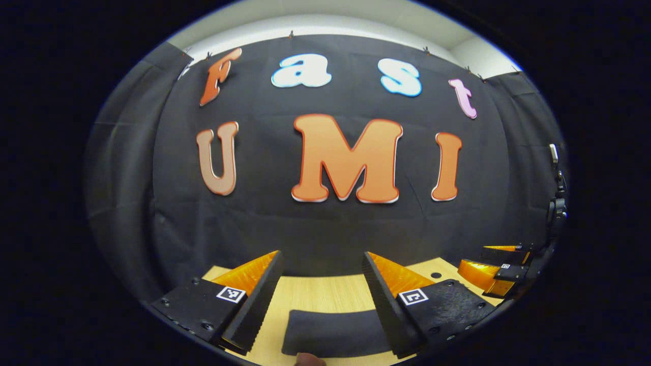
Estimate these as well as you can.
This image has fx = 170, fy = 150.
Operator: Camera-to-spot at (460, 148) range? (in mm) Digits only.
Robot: 490
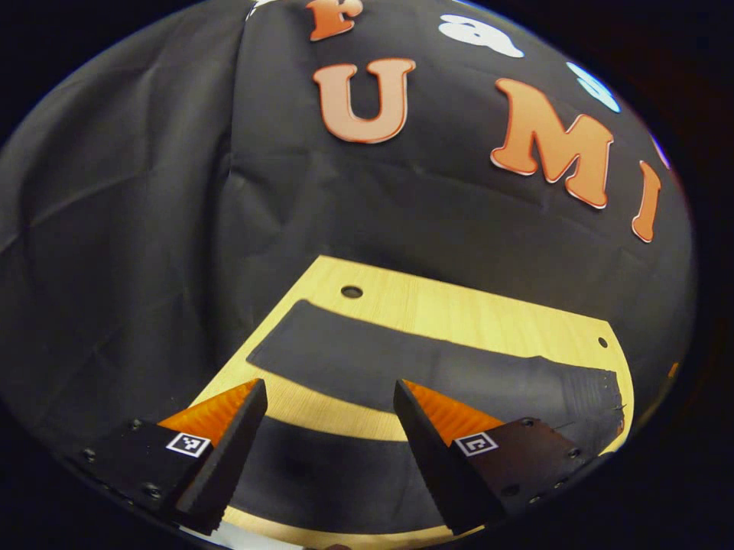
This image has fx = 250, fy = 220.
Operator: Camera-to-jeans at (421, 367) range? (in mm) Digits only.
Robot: 400
